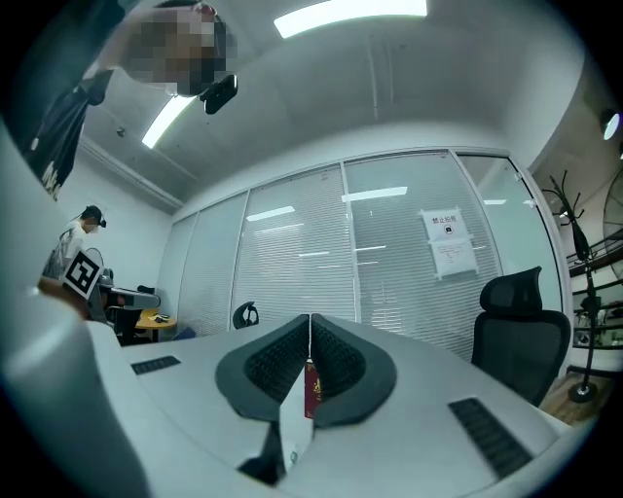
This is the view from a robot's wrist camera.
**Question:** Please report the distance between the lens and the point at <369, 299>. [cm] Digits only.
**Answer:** 84.0

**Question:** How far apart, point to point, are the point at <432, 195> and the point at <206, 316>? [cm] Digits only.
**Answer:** 229.4

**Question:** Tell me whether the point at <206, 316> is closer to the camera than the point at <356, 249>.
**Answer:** No

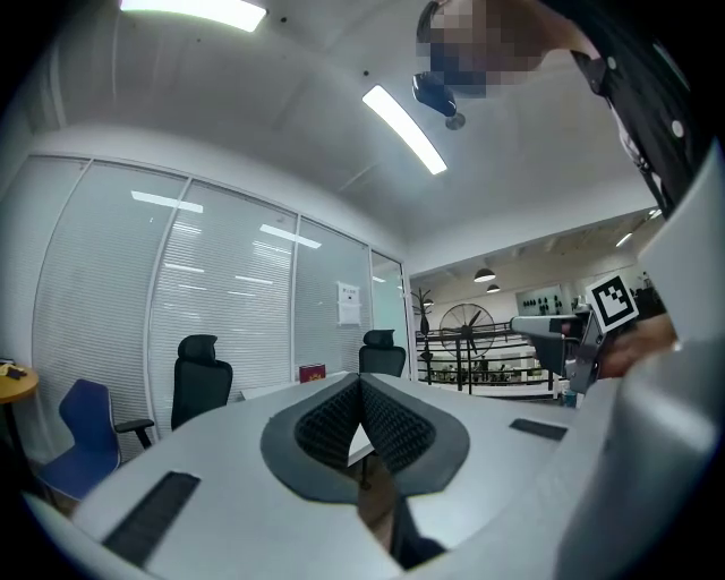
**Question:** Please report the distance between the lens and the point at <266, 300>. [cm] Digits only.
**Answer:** 129.0

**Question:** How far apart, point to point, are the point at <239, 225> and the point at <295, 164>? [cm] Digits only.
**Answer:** 109.3

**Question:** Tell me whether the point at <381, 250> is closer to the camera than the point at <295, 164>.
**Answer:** No

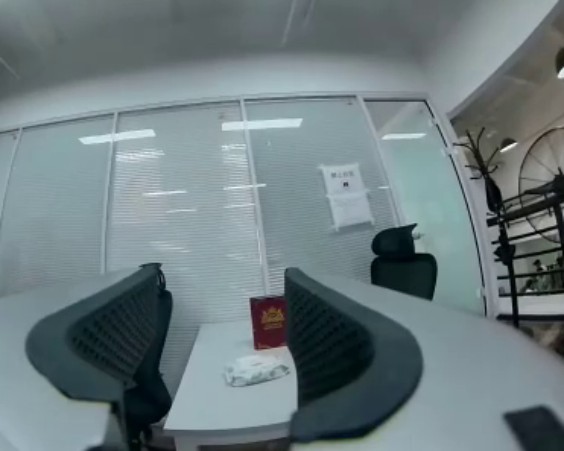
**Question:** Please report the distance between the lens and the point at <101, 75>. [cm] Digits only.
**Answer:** 137.1

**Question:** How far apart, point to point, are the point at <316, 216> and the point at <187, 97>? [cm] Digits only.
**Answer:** 136.6

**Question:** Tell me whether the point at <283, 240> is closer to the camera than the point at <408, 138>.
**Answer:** Yes

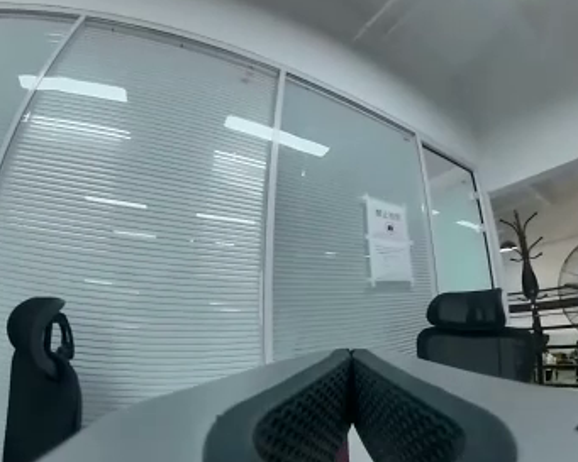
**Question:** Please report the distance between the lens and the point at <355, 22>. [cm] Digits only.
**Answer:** 170.1

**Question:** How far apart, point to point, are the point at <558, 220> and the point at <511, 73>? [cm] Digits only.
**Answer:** 303.8

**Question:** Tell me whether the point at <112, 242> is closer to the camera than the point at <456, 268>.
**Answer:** Yes

